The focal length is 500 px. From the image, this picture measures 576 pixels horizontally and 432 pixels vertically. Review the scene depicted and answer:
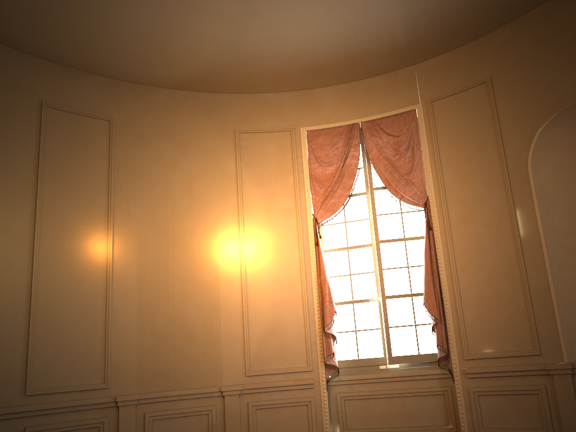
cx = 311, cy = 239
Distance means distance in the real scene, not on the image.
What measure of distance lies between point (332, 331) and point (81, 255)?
8.67 feet

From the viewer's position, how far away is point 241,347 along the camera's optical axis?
529 centimetres

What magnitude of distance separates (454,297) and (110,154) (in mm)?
3873

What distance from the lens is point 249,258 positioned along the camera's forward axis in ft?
18.2

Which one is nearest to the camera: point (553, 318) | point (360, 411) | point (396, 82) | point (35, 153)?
point (553, 318)

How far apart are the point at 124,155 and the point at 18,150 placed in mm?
1000

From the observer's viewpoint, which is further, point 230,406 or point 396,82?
point 396,82

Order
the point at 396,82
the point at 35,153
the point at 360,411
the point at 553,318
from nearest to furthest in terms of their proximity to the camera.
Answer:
the point at 553,318, the point at 35,153, the point at 360,411, the point at 396,82

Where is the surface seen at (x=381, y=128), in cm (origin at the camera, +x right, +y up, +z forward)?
(81, 127, 574)

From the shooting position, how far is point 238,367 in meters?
5.23

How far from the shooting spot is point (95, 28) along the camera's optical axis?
470 centimetres

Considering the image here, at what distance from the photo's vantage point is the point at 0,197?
4513mm

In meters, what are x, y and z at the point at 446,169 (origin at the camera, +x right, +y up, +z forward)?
(1.44, 0.74, 5.30)

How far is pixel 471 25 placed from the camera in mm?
5085

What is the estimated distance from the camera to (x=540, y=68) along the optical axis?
480cm

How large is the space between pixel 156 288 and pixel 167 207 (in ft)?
2.97

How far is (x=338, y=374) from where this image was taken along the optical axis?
5323 mm

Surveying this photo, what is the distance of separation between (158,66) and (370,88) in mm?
2394

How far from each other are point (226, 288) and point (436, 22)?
11.5 ft

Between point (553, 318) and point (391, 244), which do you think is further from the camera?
point (391, 244)

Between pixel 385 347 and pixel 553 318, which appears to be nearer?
pixel 553 318

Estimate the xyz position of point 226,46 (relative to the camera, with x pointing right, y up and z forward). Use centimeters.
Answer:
(-87, 197, 512)

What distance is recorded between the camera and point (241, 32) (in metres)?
4.92
